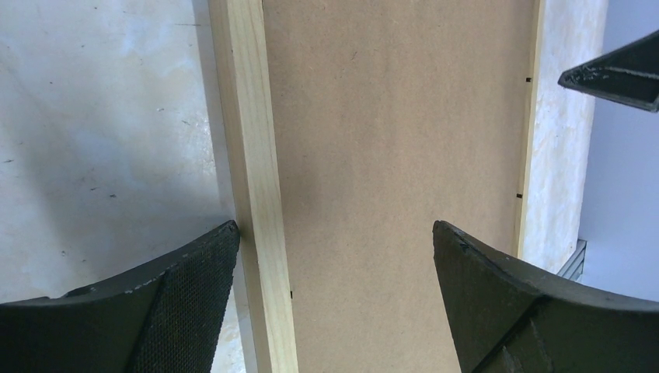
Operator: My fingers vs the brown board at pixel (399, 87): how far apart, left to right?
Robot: right: 0.039 metres
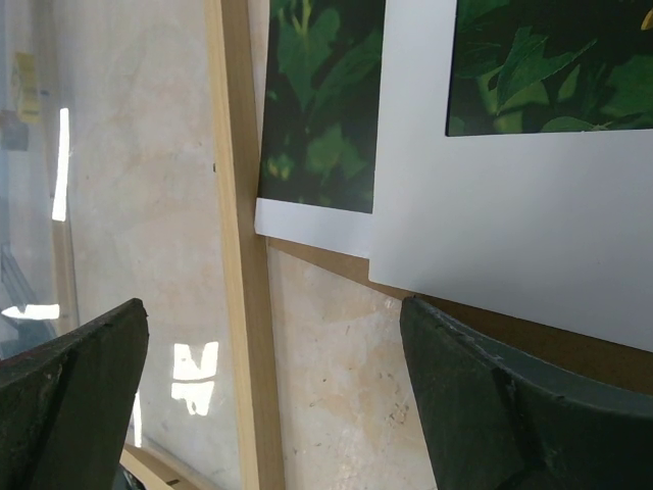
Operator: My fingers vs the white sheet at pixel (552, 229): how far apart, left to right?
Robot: right: 0.074 metres
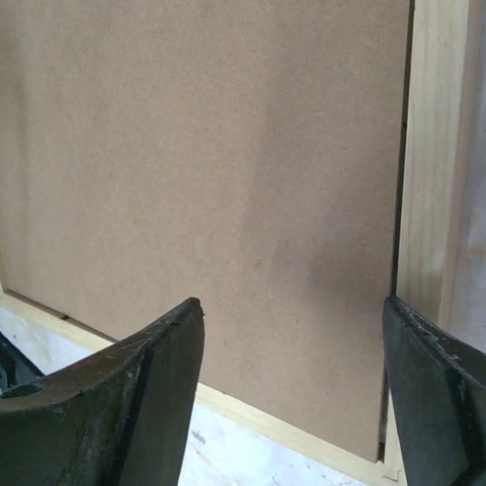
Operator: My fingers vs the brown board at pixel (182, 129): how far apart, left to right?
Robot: left: 0.050 metres
